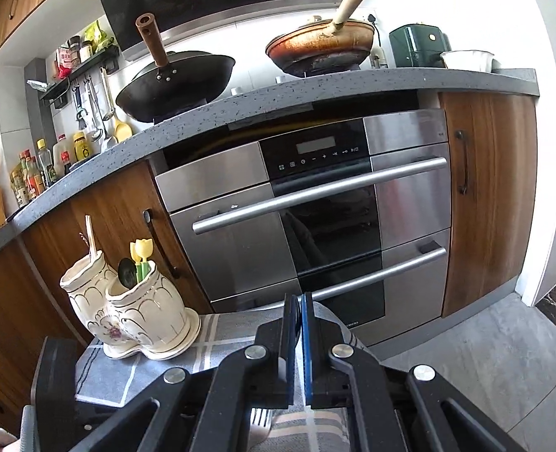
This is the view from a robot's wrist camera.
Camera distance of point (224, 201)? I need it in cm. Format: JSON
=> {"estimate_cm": 46.0}
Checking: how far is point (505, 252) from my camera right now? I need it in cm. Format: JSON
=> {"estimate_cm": 59.3}
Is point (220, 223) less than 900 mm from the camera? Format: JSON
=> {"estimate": true}
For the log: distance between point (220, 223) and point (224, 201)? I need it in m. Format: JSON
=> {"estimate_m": 0.052}
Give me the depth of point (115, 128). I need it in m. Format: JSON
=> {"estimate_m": 0.849}
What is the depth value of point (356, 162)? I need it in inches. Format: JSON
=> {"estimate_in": 17.9}
